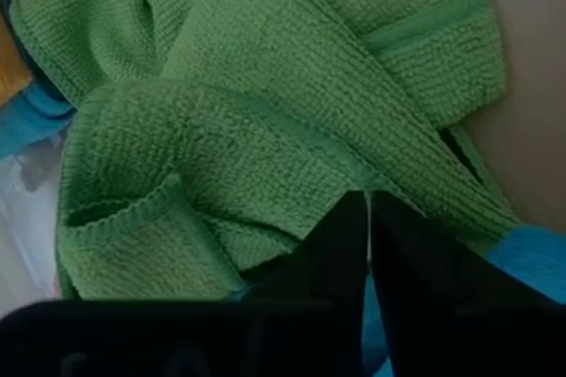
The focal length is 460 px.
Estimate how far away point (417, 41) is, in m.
0.112
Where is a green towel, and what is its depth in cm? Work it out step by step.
Position in the image: (266, 75)
Endpoints: (78, 116), (499, 45)
Span in the image = sqrt((499 - 78)**2 + (116 - 45)**2) = 427 px
Physical span ~ 10.4 cm
Distance = focal length * physical span / span in the image = 460 * 10.4 / 427 = 11.2 cm
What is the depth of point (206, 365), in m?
0.035
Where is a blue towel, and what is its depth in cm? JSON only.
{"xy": [31, 118], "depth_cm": 20.5}
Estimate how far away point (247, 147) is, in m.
0.113
